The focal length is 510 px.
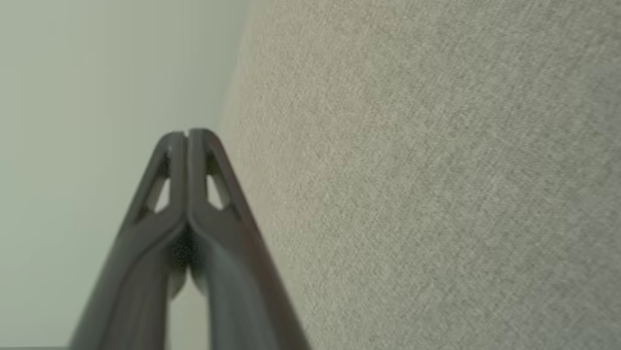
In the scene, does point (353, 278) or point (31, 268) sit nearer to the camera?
point (353, 278)

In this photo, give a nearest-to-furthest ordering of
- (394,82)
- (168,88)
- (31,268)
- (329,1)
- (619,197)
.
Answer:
1. (619,197)
2. (394,82)
3. (329,1)
4. (168,88)
5. (31,268)

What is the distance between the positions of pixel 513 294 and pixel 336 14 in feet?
0.52

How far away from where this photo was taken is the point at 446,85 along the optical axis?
209 mm

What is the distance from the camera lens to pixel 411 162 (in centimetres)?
22.6

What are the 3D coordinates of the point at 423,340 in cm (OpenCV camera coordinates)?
(4.1, 6.3, 22.5)

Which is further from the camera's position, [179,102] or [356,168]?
[179,102]

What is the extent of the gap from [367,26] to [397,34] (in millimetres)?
24

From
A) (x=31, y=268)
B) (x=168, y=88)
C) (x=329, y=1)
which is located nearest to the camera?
(x=329, y=1)

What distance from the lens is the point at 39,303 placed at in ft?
3.46

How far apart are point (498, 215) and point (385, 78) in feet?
0.26

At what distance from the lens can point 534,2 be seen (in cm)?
17.6

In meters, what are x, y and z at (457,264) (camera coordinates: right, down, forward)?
(0.050, 0.031, 0.208)

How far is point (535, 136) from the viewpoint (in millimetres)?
179

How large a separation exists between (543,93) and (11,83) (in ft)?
2.56

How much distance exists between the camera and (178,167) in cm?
9.3

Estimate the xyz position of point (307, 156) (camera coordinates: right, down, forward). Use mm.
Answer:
(-2, -10, 305)

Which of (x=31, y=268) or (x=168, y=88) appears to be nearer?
(x=168, y=88)

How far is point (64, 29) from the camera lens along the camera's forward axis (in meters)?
0.70

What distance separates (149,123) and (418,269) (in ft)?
2.35

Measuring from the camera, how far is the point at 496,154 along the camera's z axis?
19.2 cm

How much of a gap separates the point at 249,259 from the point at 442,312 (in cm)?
15.3

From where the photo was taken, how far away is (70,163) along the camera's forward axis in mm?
854
